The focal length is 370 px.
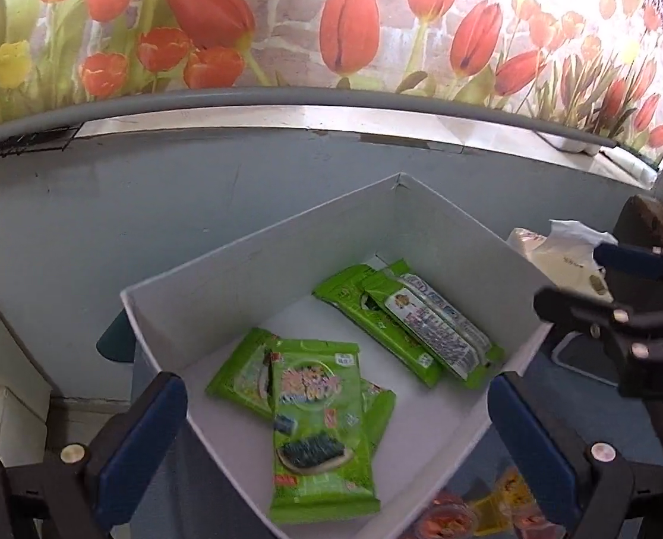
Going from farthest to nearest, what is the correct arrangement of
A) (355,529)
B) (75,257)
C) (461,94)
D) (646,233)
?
(646,233) → (75,257) → (461,94) → (355,529)

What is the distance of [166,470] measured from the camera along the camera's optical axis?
0.773 feet

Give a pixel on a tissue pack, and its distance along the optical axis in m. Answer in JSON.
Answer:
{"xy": [560, 255], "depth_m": 0.365}

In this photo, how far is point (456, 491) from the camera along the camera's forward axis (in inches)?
10.09

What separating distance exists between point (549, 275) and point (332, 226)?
248 millimetres

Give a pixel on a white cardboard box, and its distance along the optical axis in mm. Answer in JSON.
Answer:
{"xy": [287, 268], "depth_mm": 317}

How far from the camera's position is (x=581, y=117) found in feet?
1.433

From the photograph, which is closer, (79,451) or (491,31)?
(79,451)

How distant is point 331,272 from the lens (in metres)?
0.374

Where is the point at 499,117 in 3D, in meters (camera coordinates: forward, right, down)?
(0.402, 0.214, -0.194)

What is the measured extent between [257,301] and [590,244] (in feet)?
1.166

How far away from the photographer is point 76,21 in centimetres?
20.3

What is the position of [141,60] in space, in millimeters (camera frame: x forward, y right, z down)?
(255, -171, -185)

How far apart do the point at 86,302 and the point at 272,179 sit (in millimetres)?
368

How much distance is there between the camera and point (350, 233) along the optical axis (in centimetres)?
35.4

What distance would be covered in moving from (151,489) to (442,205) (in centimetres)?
36.3

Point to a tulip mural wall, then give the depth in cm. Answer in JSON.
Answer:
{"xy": [287, 5], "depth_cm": 25.9}

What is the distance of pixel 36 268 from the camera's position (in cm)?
41.7

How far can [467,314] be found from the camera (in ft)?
1.214

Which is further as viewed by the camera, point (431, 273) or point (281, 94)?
point (431, 273)
